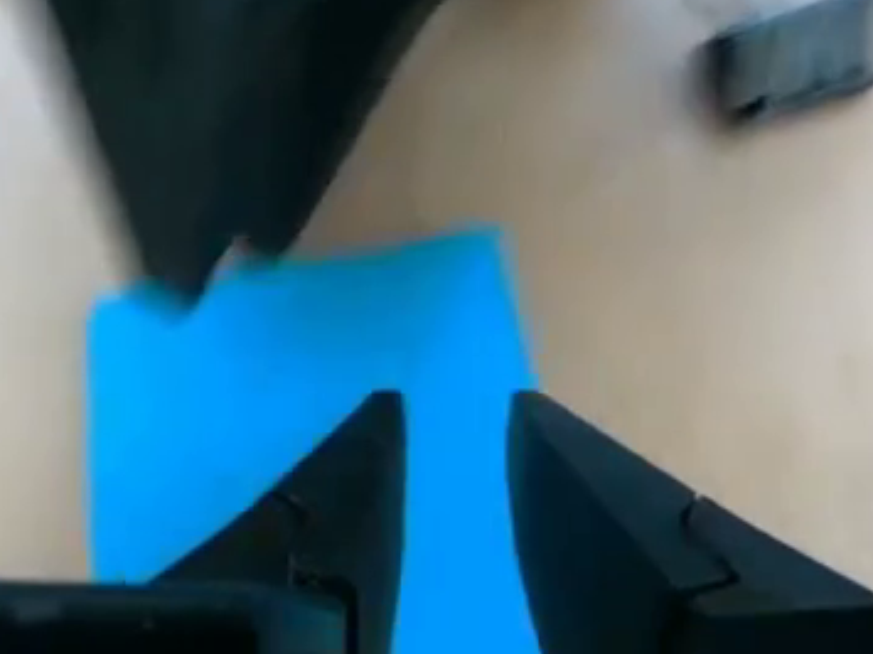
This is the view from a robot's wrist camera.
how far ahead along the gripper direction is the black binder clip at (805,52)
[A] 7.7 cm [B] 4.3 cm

[A] 7.7 cm

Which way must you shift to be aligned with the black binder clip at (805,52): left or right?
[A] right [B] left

[A] right

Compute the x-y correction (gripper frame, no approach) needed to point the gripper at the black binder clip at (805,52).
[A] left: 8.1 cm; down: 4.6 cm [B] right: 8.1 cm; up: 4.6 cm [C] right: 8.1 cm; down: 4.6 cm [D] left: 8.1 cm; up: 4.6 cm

[B] right: 8.1 cm; up: 4.6 cm

